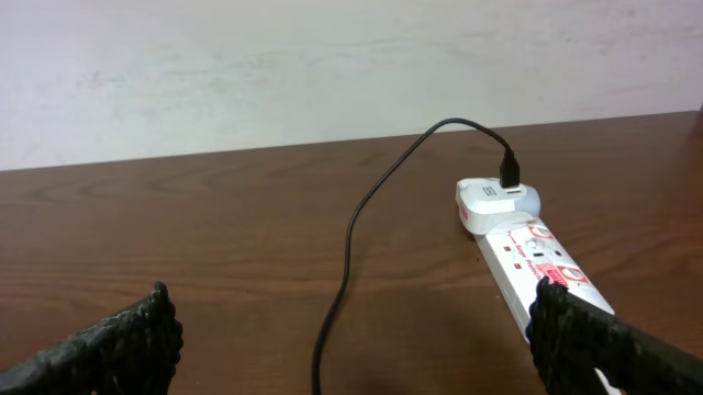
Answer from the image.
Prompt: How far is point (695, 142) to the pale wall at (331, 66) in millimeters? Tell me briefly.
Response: Point (695, 142) and the pale wall at (331, 66) are 525mm apart.

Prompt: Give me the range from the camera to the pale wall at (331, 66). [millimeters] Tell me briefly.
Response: In camera coordinates, the pale wall at (331, 66) has a depth of 560mm.

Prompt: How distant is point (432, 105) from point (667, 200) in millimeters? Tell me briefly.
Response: The vector from point (667, 200) to point (432, 105) has a length of 333mm.

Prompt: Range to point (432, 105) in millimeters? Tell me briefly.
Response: In camera coordinates, point (432, 105) has a depth of 594mm.

